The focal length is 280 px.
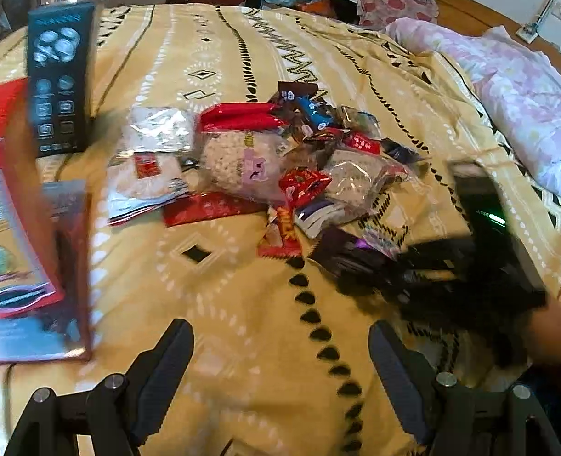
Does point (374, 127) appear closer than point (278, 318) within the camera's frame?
No

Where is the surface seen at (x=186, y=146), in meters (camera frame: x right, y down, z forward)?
(-0.098, -0.087, 0.278)

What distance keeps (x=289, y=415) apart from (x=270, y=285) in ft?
0.357

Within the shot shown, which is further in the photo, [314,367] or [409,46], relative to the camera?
[409,46]

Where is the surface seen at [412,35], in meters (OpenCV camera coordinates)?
(0.430, -0.651, 0.705)

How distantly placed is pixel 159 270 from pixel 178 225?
2.02 inches

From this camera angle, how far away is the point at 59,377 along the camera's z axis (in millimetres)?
127

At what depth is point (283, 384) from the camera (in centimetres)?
18.2

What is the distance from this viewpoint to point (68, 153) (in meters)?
0.257

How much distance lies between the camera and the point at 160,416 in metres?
0.067

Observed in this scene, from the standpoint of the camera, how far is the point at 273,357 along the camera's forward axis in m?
0.195

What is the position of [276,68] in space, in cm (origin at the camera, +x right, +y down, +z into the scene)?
(-1.0, -34.6, 54.2)

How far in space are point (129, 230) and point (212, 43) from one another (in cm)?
54.1

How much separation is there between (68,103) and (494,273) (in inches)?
16.54

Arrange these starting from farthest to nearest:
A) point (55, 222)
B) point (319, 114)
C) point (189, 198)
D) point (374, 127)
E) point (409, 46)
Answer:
1. point (409, 46)
2. point (374, 127)
3. point (319, 114)
4. point (189, 198)
5. point (55, 222)

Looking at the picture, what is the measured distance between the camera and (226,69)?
48.0 cm

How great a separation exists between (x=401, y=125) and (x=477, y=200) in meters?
0.450

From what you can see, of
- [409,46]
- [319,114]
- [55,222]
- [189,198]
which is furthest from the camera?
[409,46]

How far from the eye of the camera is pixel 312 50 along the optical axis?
68.8cm

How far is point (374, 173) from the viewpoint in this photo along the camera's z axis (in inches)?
12.32

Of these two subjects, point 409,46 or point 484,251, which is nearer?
point 484,251

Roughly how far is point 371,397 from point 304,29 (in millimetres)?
1114

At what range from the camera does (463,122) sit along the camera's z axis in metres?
0.570
